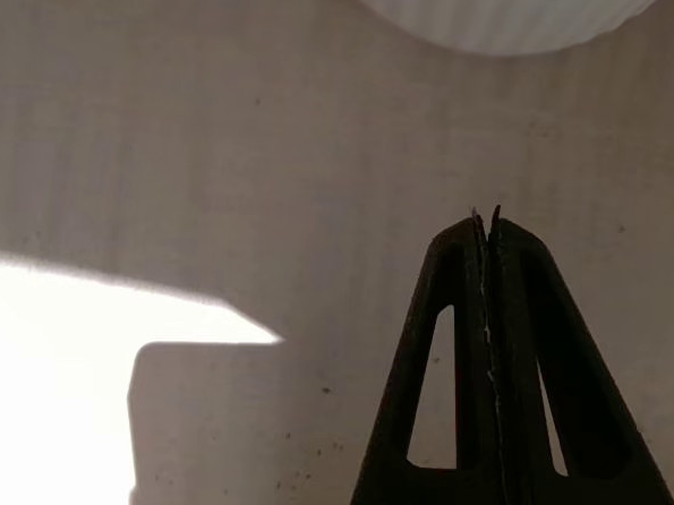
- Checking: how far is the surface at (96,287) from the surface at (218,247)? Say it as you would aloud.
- one inch
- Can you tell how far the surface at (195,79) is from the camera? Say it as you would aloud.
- seven inches
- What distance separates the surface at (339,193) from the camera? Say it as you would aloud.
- seven inches
